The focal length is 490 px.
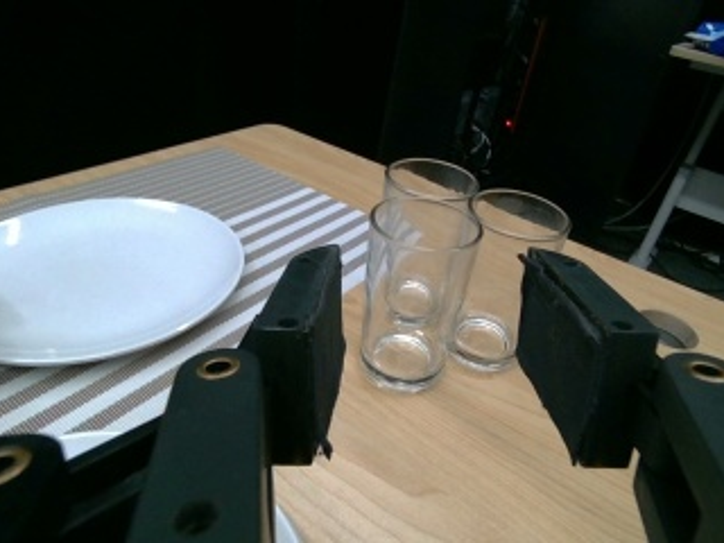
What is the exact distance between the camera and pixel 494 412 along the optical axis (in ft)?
0.99

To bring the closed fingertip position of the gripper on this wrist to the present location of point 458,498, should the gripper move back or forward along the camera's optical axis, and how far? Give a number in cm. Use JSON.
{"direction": "forward", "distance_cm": 14.3}

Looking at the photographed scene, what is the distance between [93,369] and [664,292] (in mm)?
459

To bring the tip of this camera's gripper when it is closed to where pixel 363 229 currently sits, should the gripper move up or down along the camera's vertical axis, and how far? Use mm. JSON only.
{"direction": "up", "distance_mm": 47}

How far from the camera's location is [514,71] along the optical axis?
1.84 m

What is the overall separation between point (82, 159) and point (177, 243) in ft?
3.41

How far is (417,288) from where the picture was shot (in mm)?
263

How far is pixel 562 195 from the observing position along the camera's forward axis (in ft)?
5.75

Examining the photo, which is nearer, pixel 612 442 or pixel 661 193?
pixel 612 442

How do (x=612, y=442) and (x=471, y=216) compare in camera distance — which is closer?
(x=612, y=442)

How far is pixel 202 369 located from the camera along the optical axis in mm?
70

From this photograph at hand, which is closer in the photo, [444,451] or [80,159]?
[444,451]

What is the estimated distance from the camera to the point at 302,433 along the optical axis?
0.08 metres

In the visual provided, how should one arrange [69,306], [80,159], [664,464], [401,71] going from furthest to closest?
[401,71]
[80,159]
[69,306]
[664,464]

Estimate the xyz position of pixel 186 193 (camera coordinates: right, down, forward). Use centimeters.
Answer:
(-17.5, -7.9, 50.6)

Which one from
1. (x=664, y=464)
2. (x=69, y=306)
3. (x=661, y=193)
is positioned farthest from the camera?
(x=661, y=193)

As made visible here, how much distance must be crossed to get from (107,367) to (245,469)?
0.968 ft

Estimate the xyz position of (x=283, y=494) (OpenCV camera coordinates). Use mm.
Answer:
(-39, 113, 251)

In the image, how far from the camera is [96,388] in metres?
0.30

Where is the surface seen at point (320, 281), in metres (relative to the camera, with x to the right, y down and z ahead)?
(-0.007, 0.002, 0.090)

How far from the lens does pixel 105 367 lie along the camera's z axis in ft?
1.01

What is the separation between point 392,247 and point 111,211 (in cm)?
29.6

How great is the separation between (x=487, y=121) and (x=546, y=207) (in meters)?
1.69

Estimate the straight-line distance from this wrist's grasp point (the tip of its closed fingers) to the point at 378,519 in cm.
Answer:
17.5

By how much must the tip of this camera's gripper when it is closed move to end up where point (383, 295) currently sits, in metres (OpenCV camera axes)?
(-0.003, 0.007, 0.162)

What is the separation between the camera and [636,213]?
6.037 ft

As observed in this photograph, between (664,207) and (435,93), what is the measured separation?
856 mm
